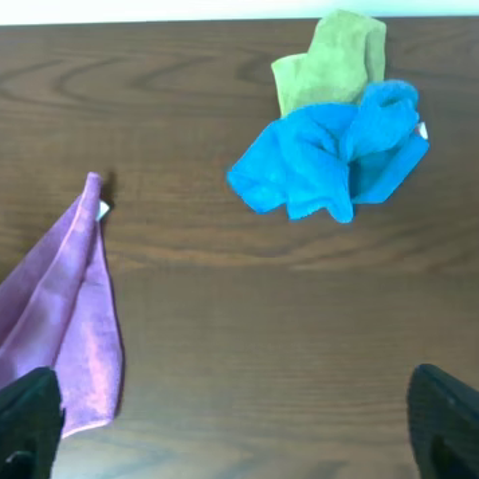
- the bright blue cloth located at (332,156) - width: 125mm
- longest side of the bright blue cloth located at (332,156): 205mm
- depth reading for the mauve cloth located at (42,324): 447mm
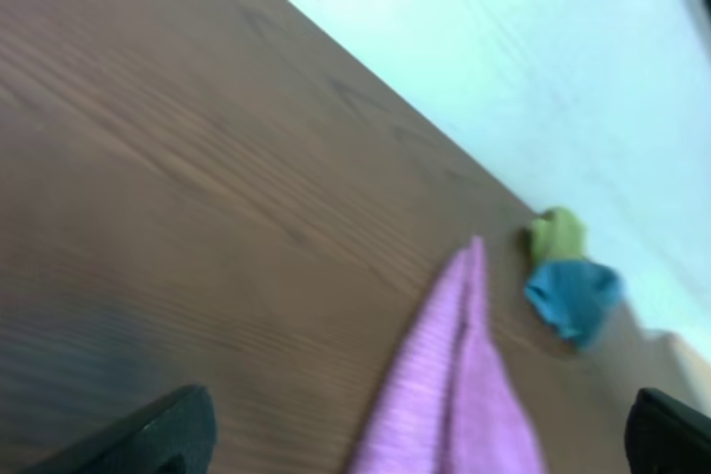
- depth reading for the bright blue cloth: 633mm
